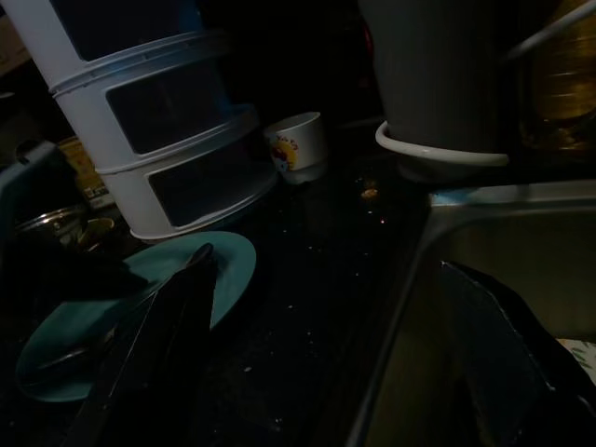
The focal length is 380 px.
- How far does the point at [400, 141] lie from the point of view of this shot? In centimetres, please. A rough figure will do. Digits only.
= 40
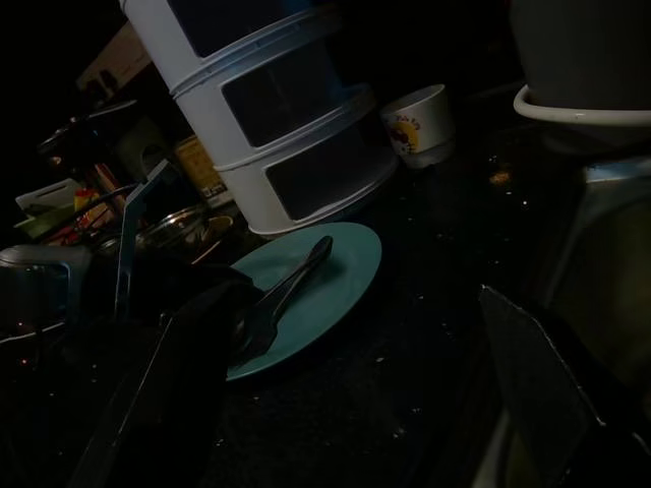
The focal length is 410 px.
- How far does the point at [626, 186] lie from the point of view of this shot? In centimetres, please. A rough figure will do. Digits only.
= 34
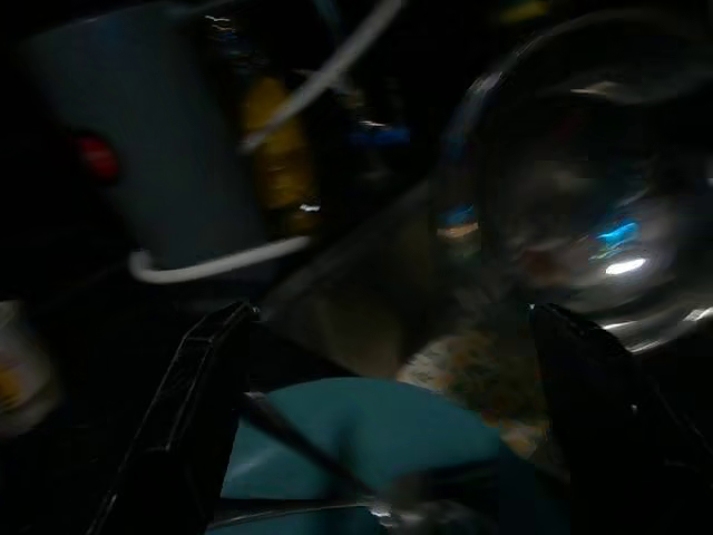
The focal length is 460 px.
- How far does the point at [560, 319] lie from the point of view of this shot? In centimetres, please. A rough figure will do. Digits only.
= 10
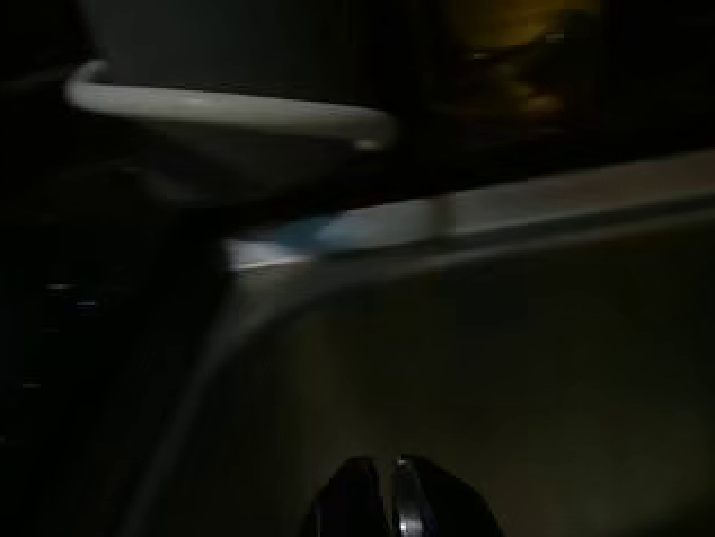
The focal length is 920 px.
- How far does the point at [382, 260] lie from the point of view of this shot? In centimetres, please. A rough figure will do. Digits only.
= 36
